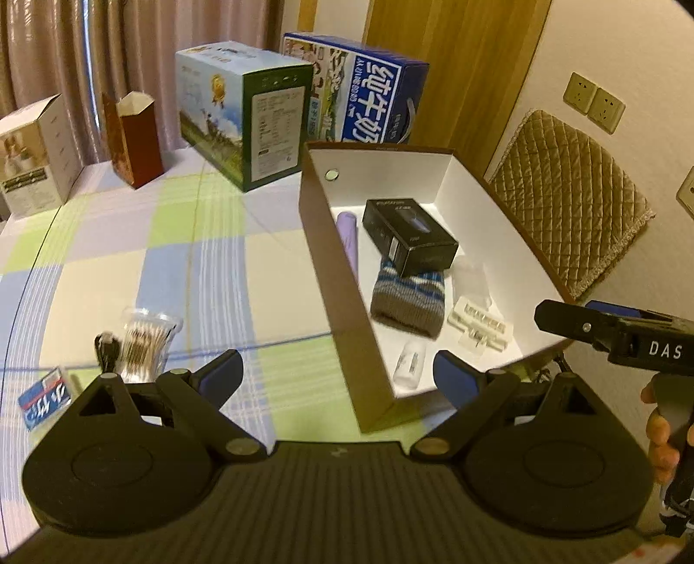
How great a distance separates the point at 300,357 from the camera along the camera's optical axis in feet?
1.124

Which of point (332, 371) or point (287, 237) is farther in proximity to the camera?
point (287, 237)

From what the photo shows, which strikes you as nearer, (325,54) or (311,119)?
(325,54)

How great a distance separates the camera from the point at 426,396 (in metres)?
0.220

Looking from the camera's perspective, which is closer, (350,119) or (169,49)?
(350,119)

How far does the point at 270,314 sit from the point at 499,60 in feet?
2.648

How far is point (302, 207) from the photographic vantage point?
457 millimetres

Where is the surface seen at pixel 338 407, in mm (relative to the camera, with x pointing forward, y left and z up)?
(311, 1, -133)

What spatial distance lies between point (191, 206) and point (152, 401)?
0.446 m

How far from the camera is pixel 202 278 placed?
15.16 inches

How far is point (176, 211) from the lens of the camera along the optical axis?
1.493 ft

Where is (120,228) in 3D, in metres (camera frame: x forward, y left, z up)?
(0.414, 0.338, 0.074)

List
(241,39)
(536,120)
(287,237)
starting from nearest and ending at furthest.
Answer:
(287,237) → (536,120) → (241,39)

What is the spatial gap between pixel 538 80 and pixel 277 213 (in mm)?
790

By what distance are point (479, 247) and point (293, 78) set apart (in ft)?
1.221

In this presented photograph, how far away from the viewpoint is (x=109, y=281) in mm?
355

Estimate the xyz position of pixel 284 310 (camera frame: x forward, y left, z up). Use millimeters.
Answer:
(377, 65, -40)

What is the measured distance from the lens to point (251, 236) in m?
0.444

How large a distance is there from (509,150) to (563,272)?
1.174 feet

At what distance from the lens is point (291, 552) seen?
3.5 centimetres

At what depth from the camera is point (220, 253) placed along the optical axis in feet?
1.362

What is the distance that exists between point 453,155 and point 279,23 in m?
1.090

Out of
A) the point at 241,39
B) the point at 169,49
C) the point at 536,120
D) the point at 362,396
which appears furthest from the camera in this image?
the point at 241,39
